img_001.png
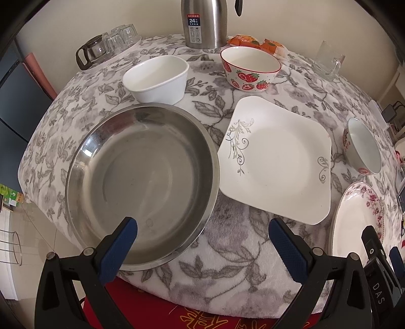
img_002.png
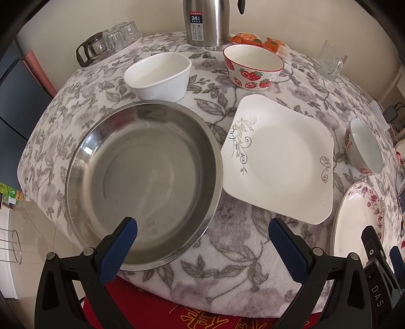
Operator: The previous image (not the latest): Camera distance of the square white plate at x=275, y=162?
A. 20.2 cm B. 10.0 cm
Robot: A. 20.2 cm
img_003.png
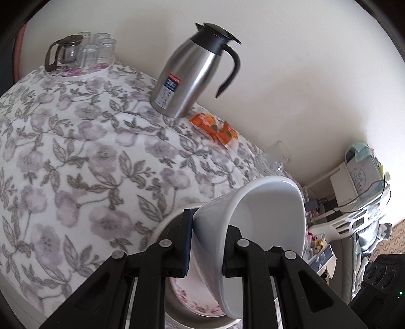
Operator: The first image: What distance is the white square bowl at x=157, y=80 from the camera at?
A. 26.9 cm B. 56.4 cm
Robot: A. 26.9 cm
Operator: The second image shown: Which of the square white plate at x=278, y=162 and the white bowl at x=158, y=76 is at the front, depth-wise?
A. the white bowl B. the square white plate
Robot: B. the square white plate
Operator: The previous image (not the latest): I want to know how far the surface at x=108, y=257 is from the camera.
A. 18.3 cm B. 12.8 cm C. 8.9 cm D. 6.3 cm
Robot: D. 6.3 cm
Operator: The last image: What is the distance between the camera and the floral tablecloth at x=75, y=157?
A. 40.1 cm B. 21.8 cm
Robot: B. 21.8 cm
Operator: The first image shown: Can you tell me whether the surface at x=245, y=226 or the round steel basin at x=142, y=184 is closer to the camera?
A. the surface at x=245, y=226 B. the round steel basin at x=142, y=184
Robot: A. the surface at x=245, y=226
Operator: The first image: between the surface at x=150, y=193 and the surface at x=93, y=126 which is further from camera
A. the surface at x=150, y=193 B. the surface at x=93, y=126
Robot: B. the surface at x=93, y=126
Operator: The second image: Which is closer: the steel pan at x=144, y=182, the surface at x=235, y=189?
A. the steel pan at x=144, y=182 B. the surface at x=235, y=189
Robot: B. the surface at x=235, y=189
